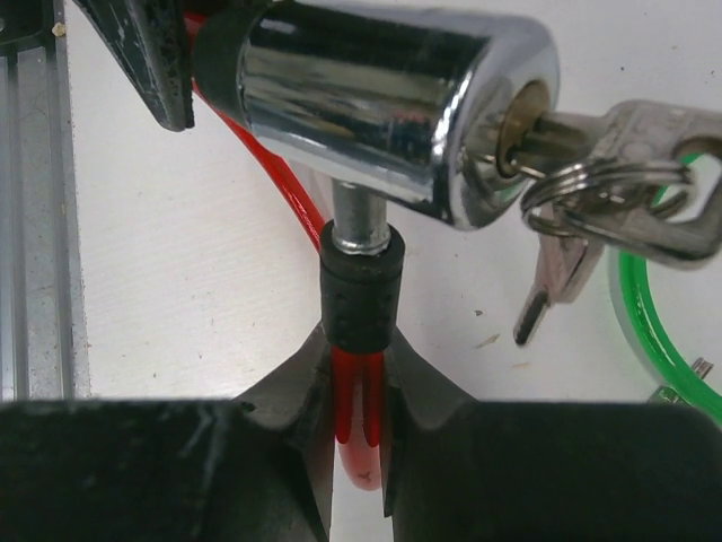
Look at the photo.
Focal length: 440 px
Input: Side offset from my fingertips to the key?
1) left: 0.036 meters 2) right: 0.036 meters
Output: 2) right: 0.036 meters
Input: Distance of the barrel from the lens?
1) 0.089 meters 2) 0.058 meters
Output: 2) 0.058 meters
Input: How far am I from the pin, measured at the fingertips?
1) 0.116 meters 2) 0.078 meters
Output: 2) 0.078 meters
